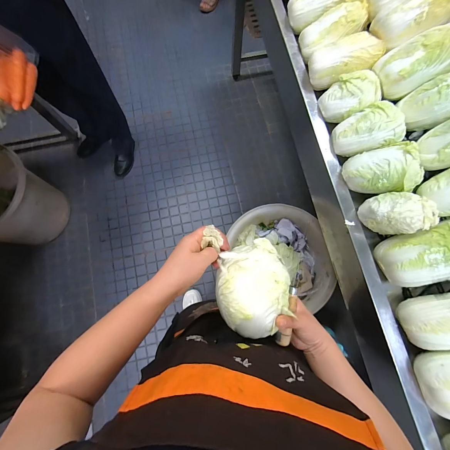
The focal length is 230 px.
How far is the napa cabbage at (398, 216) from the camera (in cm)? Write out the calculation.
Edge pixels: (357, 216), (437, 209)
Physical size: about 17.9 cm
Size in pixels = sqrt((437 - 357)^2 + (216 - 209)^2) = 80 px
Distance from the camera = focal length * physical size / size in pixels = 230 * 17.9 / 80 = 51.5 cm
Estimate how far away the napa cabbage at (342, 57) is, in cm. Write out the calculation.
Edge pixels: (309, 77), (383, 42)
Physical size: about 21.8 cm
Size in pixels = sqrt((383 - 309)^2 + (77 - 42)^2) = 82 px
Distance from the camera = focal length * physical size / size in pixels = 230 * 21.8 / 82 = 61.1 cm
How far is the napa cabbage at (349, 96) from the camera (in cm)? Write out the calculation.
Edge pixels: (320, 111), (379, 79)
Physical size: about 17.8 cm
Size in pixels = sqrt((379 - 320)^2 + (111 - 79)^2) = 67 px
Distance from the camera = focal length * physical size / size in pixels = 230 * 17.8 / 67 = 61.1 cm
